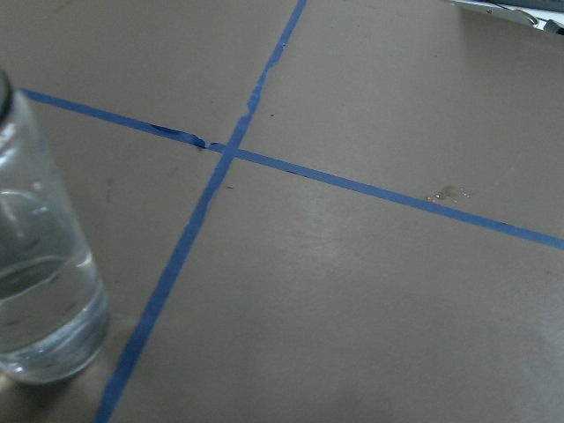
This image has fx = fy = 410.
Camera distance of the surface at (95, 188) in centimeters? No need to be exact. Number only. 29
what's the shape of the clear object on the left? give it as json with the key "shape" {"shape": "cylindrical"}
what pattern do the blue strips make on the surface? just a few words a cross of two lines
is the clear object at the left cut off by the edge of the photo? yes, part of it is outside the left edge of the photo.
